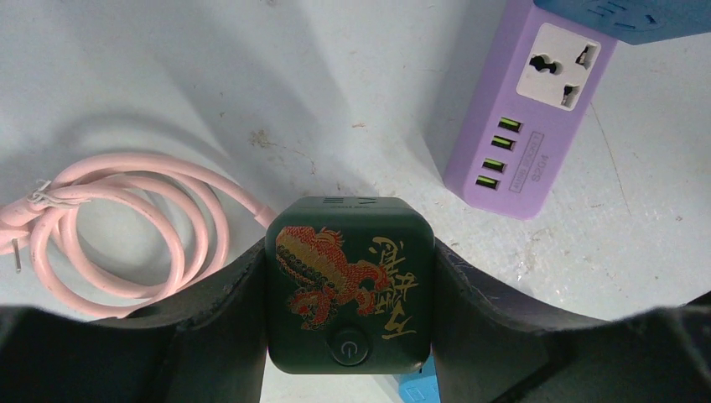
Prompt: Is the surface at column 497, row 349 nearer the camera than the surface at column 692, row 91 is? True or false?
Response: true

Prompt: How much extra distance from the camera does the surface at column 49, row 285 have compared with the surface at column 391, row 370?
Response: roughly 3.0 inches

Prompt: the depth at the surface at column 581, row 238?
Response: roughly 9.5 inches

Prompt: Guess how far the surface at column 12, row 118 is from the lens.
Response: roughly 7.5 inches

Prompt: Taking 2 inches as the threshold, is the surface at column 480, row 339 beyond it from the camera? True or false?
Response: true

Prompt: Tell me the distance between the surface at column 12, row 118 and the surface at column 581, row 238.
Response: roughly 13.6 inches

